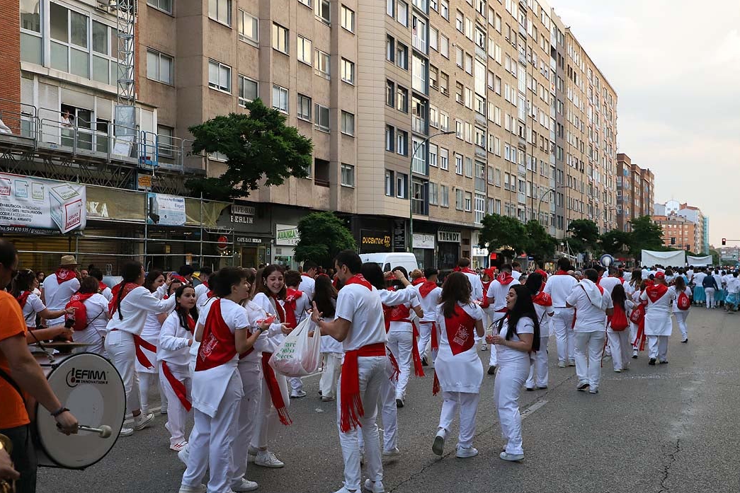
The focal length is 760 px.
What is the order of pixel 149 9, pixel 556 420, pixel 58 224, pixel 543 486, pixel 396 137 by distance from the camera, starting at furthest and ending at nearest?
1. pixel 396 137
2. pixel 149 9
3. pixel 58 224
4. pixel 556 420
5. pixel 543 486

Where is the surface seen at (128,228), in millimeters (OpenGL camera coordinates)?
(-7775, 569, -24402)

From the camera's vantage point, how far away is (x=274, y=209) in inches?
1312

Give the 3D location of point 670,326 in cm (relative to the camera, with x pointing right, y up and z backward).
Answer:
(582, -155, -1466)

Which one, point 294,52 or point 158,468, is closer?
point 158,468

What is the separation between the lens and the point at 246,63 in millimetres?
31461

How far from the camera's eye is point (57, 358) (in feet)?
14.1

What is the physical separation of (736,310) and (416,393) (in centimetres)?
2781

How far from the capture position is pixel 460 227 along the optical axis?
5617 centimetres

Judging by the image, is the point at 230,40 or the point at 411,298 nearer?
the point at 411,298

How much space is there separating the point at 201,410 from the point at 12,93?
59.6ft

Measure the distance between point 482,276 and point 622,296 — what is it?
262 inches

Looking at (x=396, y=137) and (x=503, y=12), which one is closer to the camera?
(x=396, y=137)

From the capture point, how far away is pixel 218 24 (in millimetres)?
29708

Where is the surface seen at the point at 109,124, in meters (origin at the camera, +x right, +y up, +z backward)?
(-8.19, 3.85, -23.86)

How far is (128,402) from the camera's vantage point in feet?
26.8

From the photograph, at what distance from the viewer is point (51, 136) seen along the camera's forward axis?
72.6 ft

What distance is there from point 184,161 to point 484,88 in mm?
38010

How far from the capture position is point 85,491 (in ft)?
19.5

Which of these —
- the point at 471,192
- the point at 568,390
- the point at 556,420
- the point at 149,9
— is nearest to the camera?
the point at 556,420

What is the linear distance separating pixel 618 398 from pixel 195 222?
18.7 meters

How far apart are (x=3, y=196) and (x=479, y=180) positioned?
1787 inches

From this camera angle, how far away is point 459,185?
5533 cm
